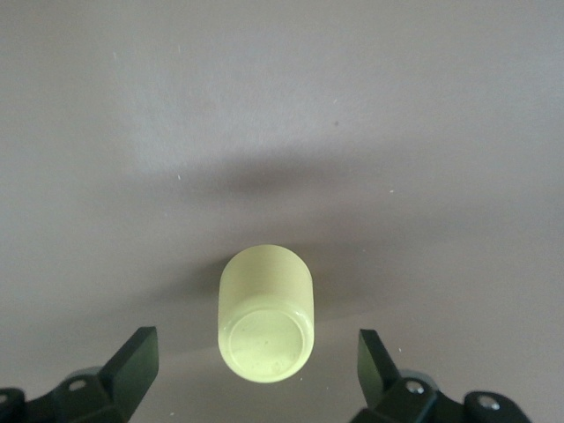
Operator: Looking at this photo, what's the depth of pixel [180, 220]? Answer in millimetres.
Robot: 269
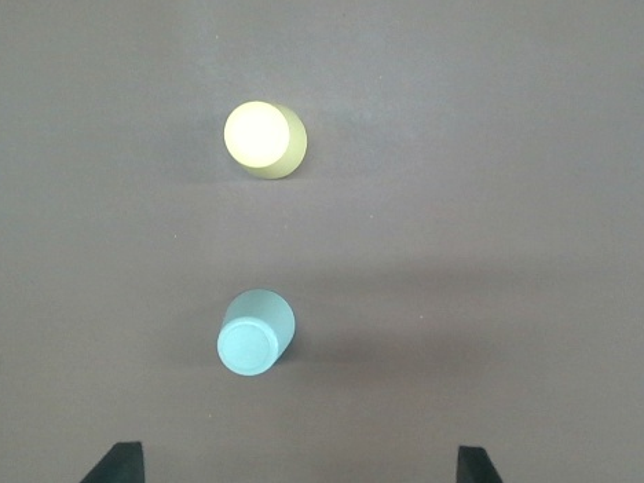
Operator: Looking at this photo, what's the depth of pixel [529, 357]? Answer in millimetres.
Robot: 559
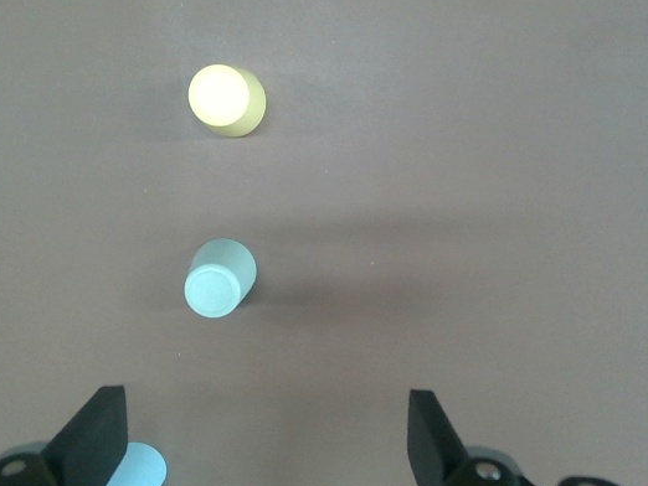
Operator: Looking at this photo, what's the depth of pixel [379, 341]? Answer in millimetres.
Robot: 583
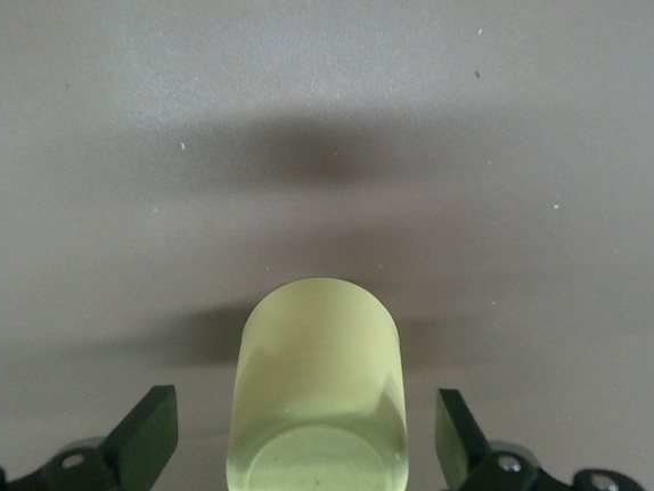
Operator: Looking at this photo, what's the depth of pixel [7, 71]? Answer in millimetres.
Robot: 180
